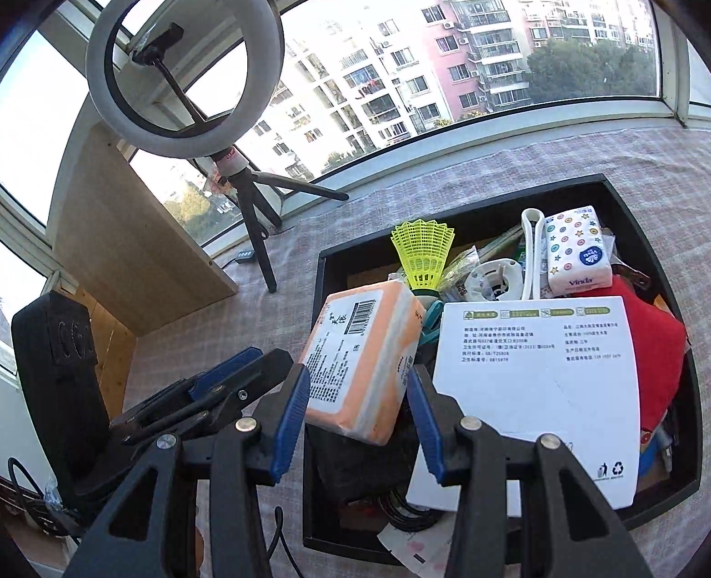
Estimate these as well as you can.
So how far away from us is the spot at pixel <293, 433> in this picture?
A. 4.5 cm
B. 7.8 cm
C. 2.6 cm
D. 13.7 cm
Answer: B
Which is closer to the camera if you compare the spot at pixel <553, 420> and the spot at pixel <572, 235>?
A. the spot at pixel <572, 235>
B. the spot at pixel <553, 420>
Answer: B
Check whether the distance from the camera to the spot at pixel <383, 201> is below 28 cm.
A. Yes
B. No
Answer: B
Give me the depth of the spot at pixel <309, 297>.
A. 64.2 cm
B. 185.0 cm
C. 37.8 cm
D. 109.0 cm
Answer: C
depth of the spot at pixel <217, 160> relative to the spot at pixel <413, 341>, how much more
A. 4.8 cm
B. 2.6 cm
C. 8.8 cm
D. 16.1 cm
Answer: C
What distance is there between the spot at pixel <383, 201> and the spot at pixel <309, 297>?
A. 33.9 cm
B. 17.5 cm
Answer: B
